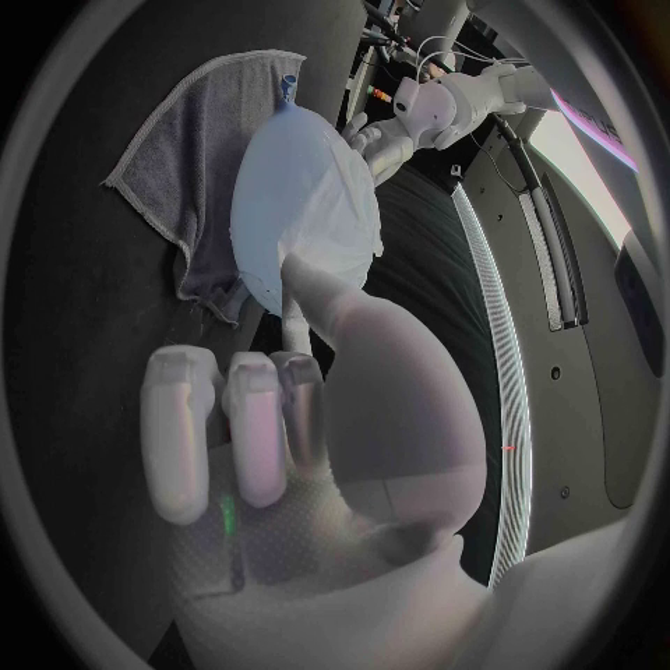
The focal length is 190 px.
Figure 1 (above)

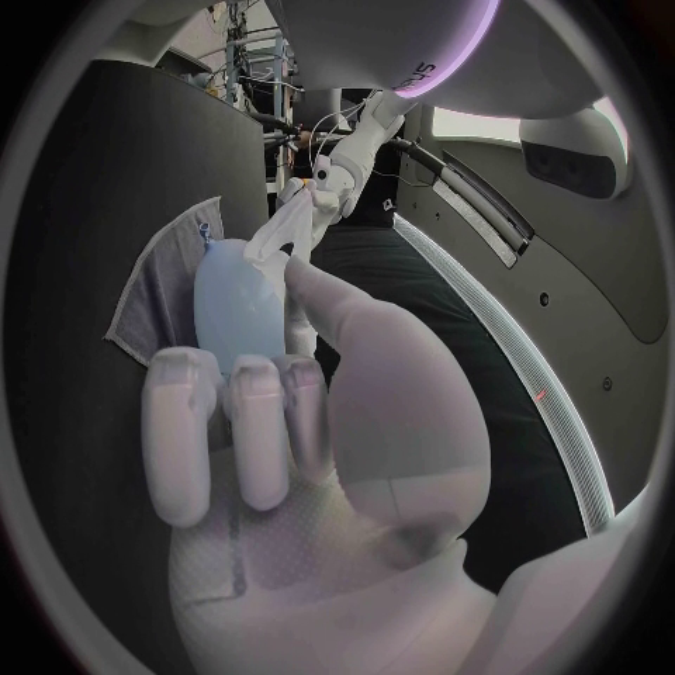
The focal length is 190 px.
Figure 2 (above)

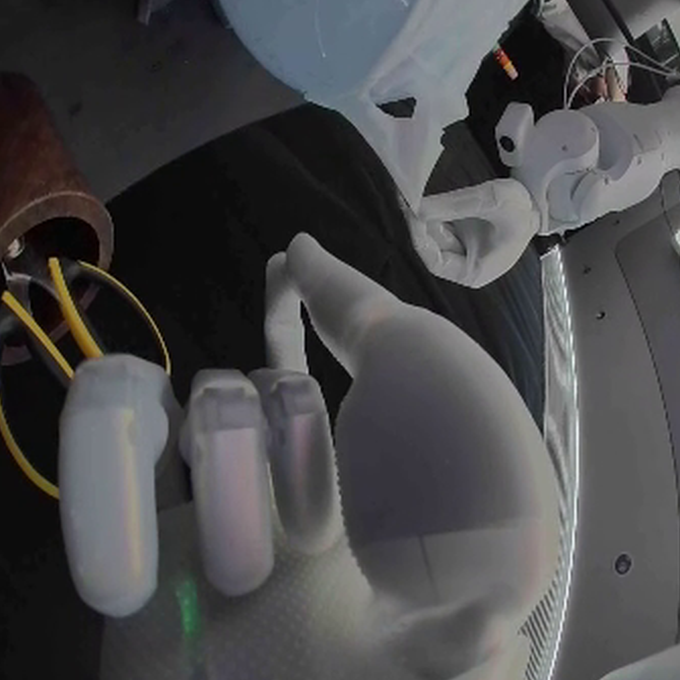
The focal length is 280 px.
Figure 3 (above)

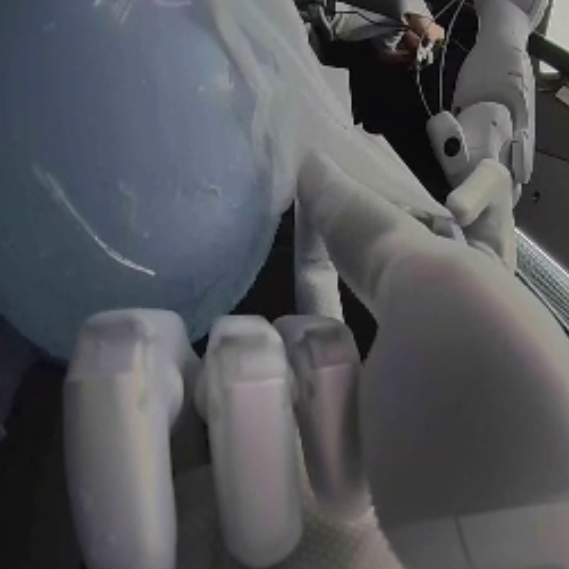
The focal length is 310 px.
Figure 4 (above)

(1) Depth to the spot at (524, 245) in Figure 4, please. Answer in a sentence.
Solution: Seen from the camera, the spot at (524, 245) in Figure 4 lies at a depth of 152 centimetres.
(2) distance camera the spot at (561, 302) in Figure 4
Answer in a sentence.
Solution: The spot at (561, 302) in Figure 4 sits 119 centimetres from the camera.
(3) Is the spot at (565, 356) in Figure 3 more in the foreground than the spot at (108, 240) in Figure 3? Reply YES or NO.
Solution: NO
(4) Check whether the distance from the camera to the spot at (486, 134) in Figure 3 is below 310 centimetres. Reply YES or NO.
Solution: YES
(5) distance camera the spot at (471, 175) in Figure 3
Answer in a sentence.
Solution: The camera sees the spot at (471, 175) in Figure 3 at a depth of 147 centimetres.
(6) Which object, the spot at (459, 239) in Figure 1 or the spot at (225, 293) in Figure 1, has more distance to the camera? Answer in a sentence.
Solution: Of the pair the spot at (459, 239) in Figure 1 and the spot at (225, 293) in Figure 1, the one farther out is the spot at (459, 239) in Figure 1.
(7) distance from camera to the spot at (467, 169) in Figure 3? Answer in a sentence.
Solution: Along the camera's viewing axis, the spot at (467, 169) in Figure 3 is 146 centimetres out.
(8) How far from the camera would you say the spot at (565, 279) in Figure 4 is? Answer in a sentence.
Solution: Seen from the camera, the spot at (565, 279) in Figure 4 lies at a depth of 117 centimetres.
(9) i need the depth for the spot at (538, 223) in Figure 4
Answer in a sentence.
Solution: The depth of the spot at (538, 223) in Figure 4 is 141 centimetres.
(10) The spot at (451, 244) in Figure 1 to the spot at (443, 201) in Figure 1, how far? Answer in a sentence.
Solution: The distance separating the spot at (451, 244) in Figure 1 and the spot at (443, 201) in Figure 1 is roughly 66 centimetres.
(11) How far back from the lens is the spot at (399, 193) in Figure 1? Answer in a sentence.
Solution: Relative to the camera, the spot at (399, 193) in Figure 1 sits at a depth of 143 centimetres.
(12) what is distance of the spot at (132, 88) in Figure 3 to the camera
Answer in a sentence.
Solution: The spot at (132, 88) in Figure 3 sits 14 centimetres from the camera.
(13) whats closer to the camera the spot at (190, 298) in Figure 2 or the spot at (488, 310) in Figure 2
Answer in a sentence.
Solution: Weighing the spot at (190, 298) in Figure 2 against the spot at (488, 310) in Figure 2 for camera distance, the nearer is the spot at (190, 298) in Figure 2.
